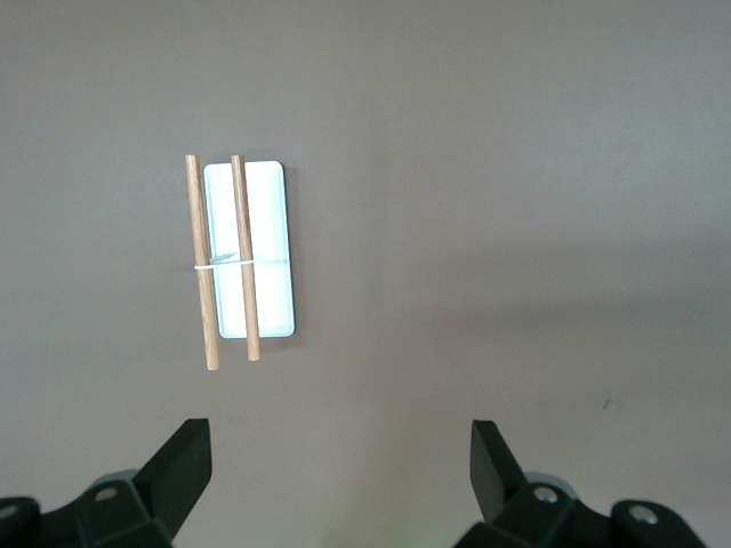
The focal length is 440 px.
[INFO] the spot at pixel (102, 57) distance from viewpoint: 58.1 cm.
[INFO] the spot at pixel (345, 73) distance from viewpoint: 58.0 cm.
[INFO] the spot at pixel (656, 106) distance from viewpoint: 58.0 cm.
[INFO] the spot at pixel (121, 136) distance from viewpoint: 59.5 cm.
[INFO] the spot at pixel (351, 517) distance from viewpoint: 67.4 cm.
